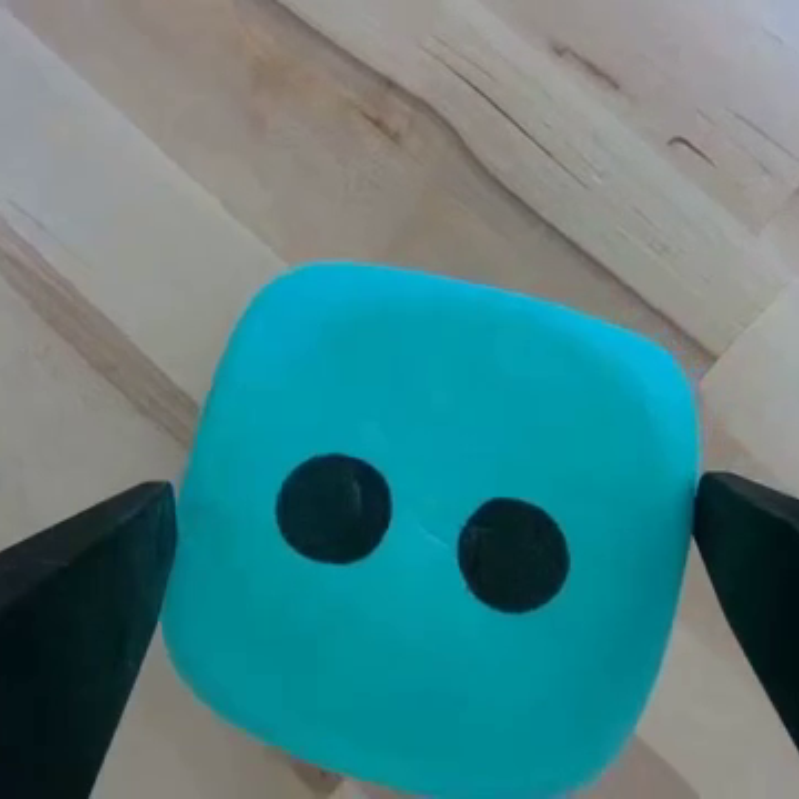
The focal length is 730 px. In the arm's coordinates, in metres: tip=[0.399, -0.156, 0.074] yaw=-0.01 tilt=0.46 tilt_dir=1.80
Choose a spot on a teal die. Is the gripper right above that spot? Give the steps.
Teal die: pixel (444, 467)
Spot straight below the gripper: (454, 517)
Gap right in the picture ≈ -0.001 m
Gap up in the picture ≈ 0.008 m
Picture right, in the arm's axes = (cos(yaw), sin(yaw)) = (cos(-0.01), sin(-0.01)) = (1.000, -0.010)
Picture up, in the arm's axes = (-sin(yaw), cos(yaw)) = (0.010, 1.000)
Move = gap right · picture right + gap up · picture up = -0.001 · (1.000, -0.010) + 0.008 · (0.010, 1.000) = (-0.001, 0.008) m
New position = tip + move = (0.399, -0.156) + (-0.001, 0.008) = (0.398, -0.148) m
Distance to move = √((-0.001)² + 0.008²) = 0.008 m
Lined up (within 0.02 m)? 0.008 < 0.02, so yes
